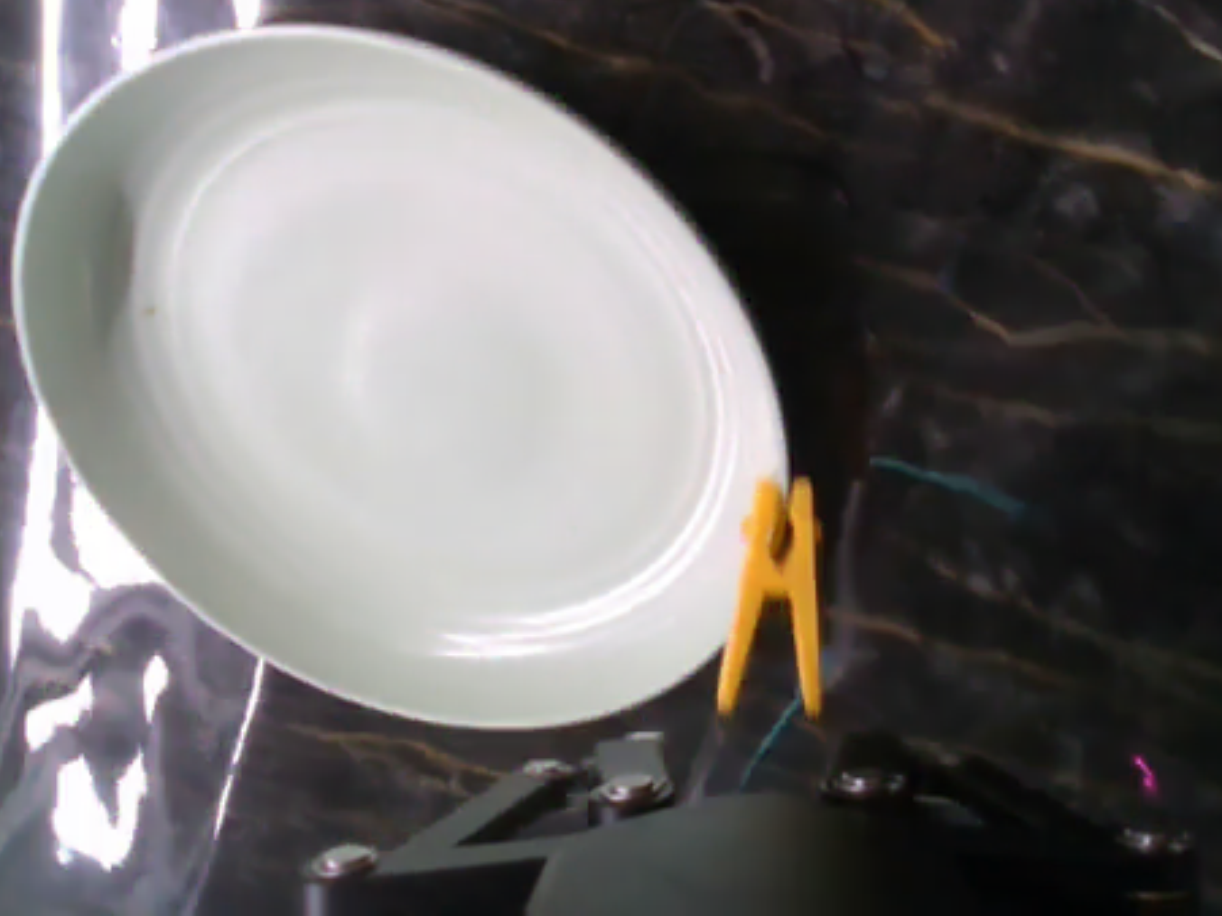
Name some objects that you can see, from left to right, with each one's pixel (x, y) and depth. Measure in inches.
- white plate: [396, 372]; 15.8 in
- yellow clothespin: [781, 535]; 15.0 in

